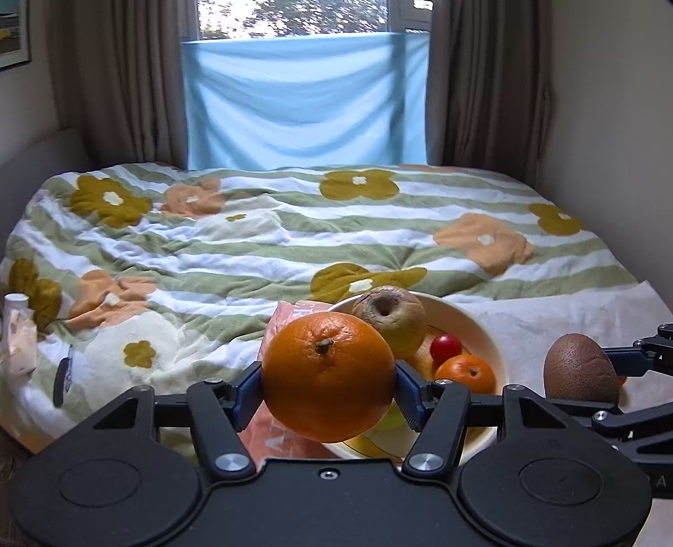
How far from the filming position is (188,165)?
1.463m

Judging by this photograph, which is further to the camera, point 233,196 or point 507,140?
point 507,140

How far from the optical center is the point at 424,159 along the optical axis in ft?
5.136

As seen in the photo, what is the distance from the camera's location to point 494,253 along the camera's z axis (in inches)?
31.04

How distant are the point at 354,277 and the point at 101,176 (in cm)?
100.5

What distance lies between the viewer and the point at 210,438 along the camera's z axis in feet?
0.222

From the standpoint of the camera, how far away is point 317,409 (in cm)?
11.3

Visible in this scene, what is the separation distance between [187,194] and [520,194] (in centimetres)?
125.7

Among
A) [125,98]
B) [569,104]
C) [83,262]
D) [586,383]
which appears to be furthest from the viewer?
[125,98]

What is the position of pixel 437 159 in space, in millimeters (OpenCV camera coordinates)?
(479, -544, 1440)

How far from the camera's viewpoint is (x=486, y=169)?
1.392 metres

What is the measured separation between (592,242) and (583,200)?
38.4cm

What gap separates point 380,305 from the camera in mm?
295

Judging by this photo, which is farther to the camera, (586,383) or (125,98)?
(125,98)

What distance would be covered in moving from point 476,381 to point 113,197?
1.167m

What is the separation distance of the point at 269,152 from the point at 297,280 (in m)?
0.959

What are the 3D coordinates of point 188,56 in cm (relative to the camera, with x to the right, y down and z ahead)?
(-65.5, -99.6, 113.2)

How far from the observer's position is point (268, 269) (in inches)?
30.25

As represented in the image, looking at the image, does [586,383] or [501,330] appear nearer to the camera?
[586,383]

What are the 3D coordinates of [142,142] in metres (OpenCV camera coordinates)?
(-0.859, -0.602, 1.196)

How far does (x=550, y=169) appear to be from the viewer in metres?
1.208

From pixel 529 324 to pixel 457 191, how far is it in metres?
0.824

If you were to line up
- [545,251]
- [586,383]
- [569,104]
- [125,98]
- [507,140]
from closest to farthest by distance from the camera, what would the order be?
[586,383] → [545,251] → [569,104] → [125,98] → [507,140]
